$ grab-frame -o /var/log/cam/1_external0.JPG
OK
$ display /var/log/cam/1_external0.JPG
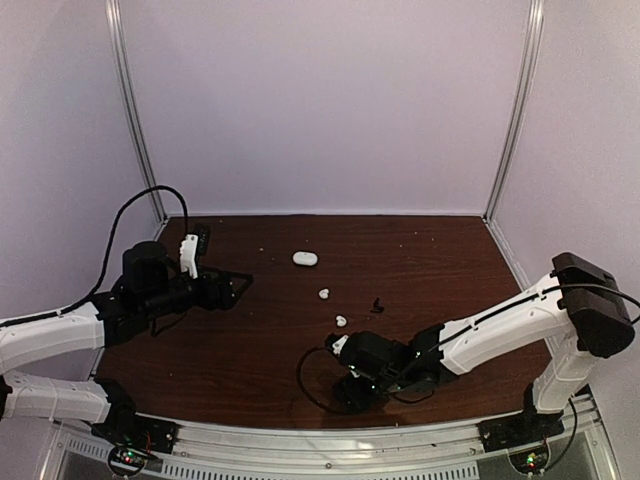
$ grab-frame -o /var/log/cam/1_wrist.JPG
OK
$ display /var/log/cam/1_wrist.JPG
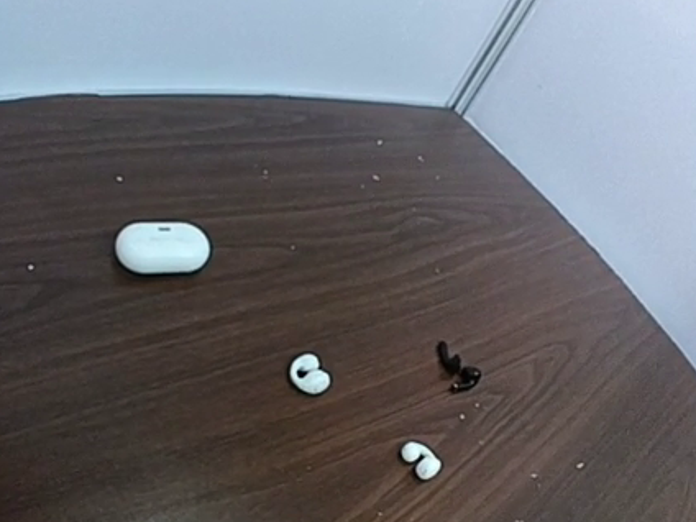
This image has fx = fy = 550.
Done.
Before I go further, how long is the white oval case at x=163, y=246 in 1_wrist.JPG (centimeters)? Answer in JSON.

{"answer_cm": 6.8}

